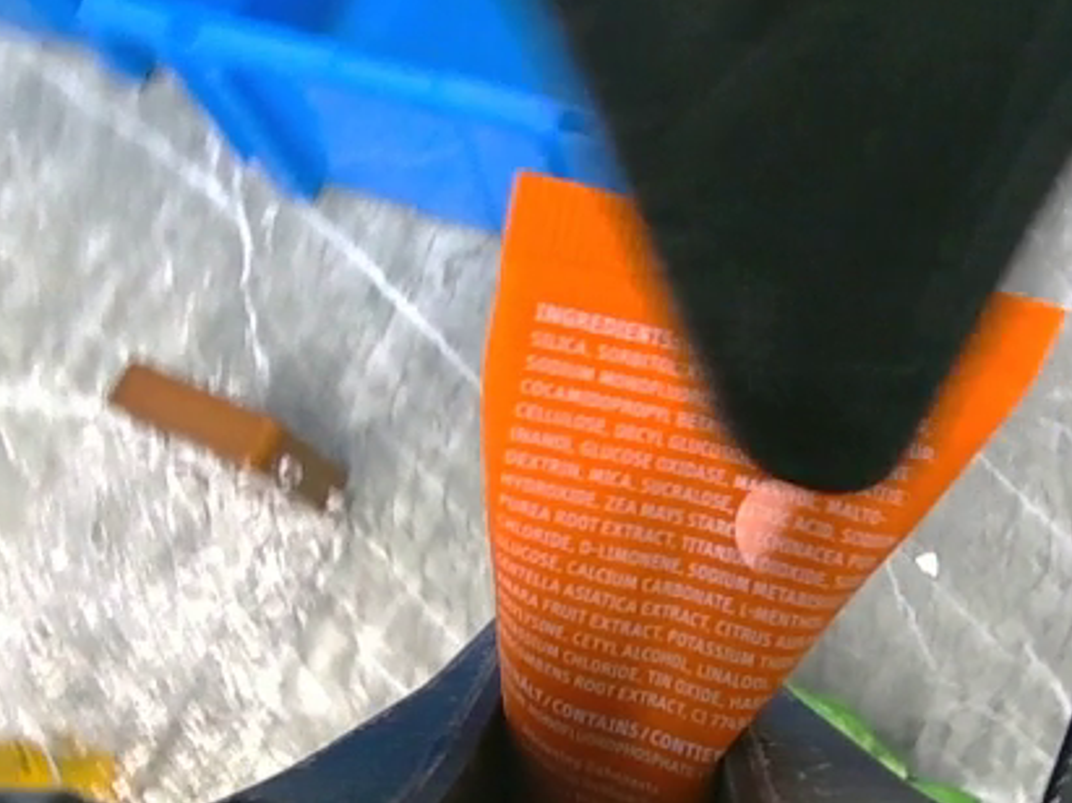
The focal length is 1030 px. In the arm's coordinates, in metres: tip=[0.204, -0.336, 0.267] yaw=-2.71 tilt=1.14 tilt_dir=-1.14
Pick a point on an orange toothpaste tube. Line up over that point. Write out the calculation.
Orange toothpaste tube: pixel (671, 577)
Spot straight below the gripper: (623, 628)
Gap right in the image ≈ 0.007 m
Gap up in the image ≈ -0.004 m
Image right, in the arm's axes = (cos(yaw), sin(yaw)) = (cos(-2.71), sin(-2.71)) = (-0.908, -0.418)
Image up, in the arm's axes = (-sin(yaw), cos(yaw)) = (0.418, -0.908)
Move = gap right × image right + gap up × image up = 0.007 × (-0.908, -0.418) + (-0.004) × (0.418, -0.908) = (-0.008, 0.001) m
Target = tip + move = (0.204, -0.336) + (-0.008, 0.001) = (0.196, -0.335) m
Length of the move = √((-0.008)² + 0.001²) = 0.008 m
Lined up to begin with (within 0.02 m)? 0.008 < 0.02, so yes
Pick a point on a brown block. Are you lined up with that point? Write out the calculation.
Brown block: pixel (155, 397)
Spot straight below the gripper: (623, 628)
Gap right in the image ≈ -0.164 m
Gap up in the image ≈ 0.099 m
Image right, in the arm's axes = (cos(yaw), sin(yaw)) = (cos(-2.71), sin(-2.71)) = (-0.908, -0.418)
Image up, in the arm's axes = (-sin(yaw), cos(yaw)) = (0.418, -0.908)
Move = gap right × image right + gap up × image up = -0.164 × (-0.908, -0.418) + 0.099 × (0.418, -0.908) = (0.190, -0.021) m
Target = tip + move = (0.204, -0.336) + (0.190, -0.021) = (0.394, -0.357) m
Length of the move = √(0.190² + (-0.021)²) = 0.191 m
Lined up (within 0.02 m)? 0.191 ≥ 0.02, so no
